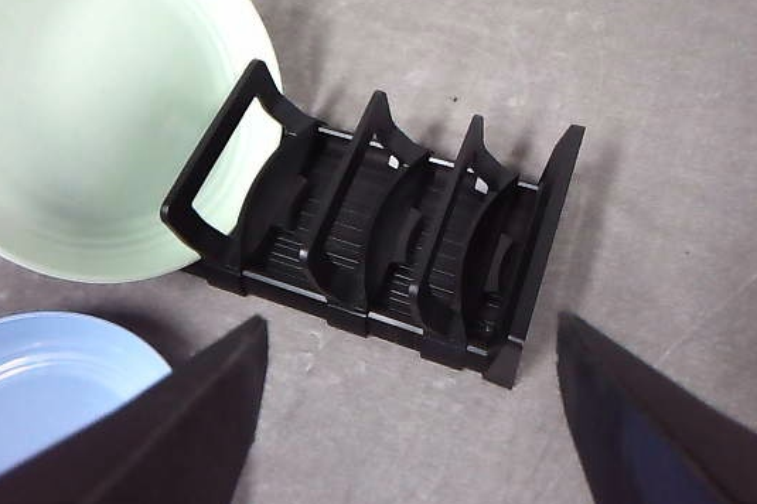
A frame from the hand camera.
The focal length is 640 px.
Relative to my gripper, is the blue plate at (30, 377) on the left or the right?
left
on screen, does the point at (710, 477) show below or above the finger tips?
below
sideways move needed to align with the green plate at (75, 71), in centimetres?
left 17.8 cm
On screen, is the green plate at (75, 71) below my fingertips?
no
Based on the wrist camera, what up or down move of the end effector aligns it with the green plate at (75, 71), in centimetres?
up 0.4 cm
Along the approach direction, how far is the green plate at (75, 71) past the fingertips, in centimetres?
23.4 cm
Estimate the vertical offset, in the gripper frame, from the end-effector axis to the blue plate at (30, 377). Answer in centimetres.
down 15.0 cm
